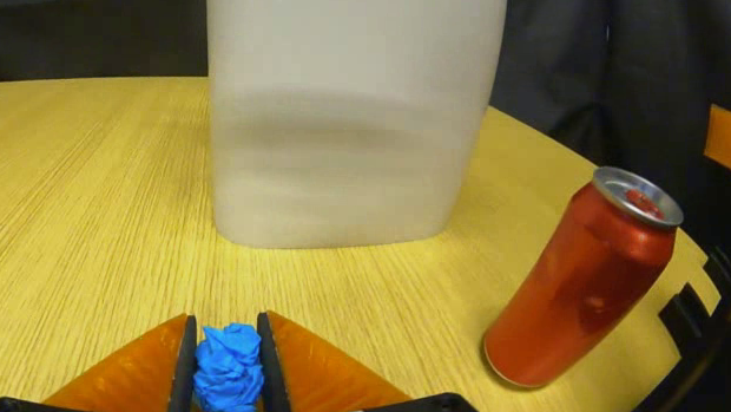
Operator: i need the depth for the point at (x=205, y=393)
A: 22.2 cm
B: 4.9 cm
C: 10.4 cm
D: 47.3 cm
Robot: C
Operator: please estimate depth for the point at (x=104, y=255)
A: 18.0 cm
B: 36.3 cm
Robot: A
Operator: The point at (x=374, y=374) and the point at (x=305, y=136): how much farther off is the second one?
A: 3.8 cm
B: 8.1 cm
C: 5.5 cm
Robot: B
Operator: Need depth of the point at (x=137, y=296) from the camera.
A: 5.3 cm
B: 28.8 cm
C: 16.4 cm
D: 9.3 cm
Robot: C
